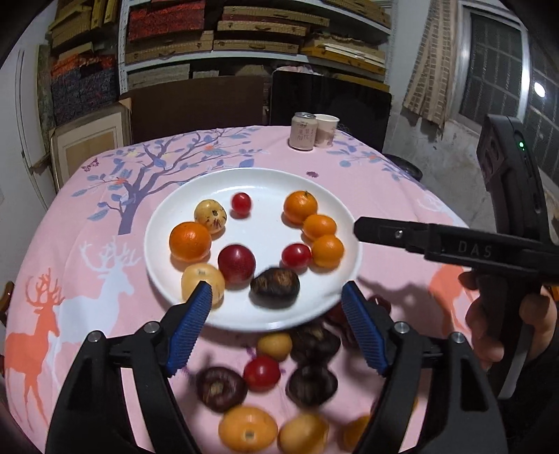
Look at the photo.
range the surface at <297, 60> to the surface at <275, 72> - 24.7 cm
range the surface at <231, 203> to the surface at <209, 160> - 20.4 cm
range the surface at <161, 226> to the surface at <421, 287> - 34.0 cm
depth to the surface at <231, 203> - 28.3 cm
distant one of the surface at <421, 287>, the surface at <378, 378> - The surface at <421, 287>
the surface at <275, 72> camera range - 101.1 cm
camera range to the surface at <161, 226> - 23.8 cm
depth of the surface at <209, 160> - 43.1 cm
